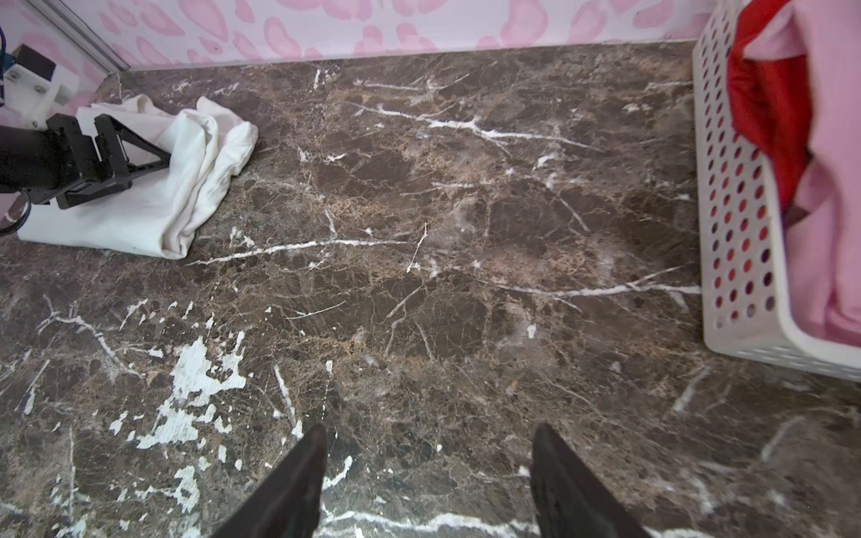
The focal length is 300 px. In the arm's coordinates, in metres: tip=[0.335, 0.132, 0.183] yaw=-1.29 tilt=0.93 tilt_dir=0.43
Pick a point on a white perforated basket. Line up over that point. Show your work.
White perforated basket: at (749, 326)
Spot straight below the gripper: (468, 433)
Offset right in the picture: about 0.185 m
Offset up in the picture: about 0.059 m
Picture right, in the arm's axes = (cos(yaw), sin(yaw)) = (cos(-1.29), sin(-1.29)) = (0.277, -0.961)
Picture up, in the arm's axes = (-sin(yaw), cos(yaw)) = (0.961, 0.277)
Move = offset right * picture right + offset up * picture up = 0.185 * (0.277, -0.961) + 0.059 * (0.961, 0.277) = (0.108, -0.161) m
Goal = tip + move = (0.335, 0.132) + (0.108, -0.161) = (0.443, -0.029) m
Length of the move = sqrt(0.108^2 + (-0.161)^2) = 0.194 m
Lined up before the move (within 0.02 m)? 0.194 >= 0.02, so no
